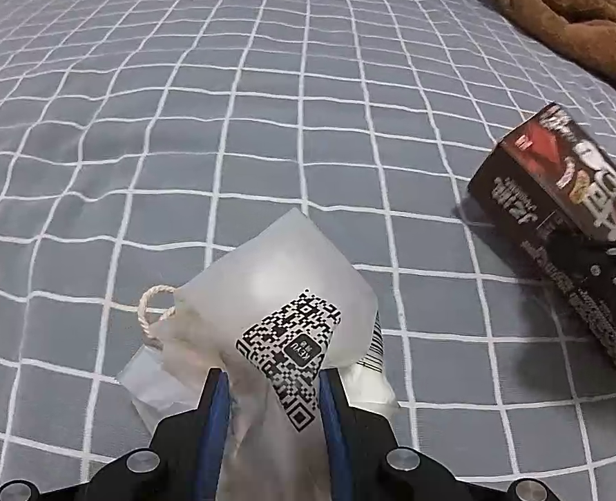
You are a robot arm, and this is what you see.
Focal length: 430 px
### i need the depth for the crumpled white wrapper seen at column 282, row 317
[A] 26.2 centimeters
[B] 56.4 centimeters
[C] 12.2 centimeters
C

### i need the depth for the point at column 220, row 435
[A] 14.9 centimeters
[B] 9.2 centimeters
B

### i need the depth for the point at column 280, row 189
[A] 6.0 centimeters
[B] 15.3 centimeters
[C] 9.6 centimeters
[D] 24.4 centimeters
D

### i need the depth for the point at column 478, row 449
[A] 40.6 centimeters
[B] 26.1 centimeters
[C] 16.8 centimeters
C

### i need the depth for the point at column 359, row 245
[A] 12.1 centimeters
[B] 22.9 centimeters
B

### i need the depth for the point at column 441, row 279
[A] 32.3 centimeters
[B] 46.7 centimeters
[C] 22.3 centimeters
C

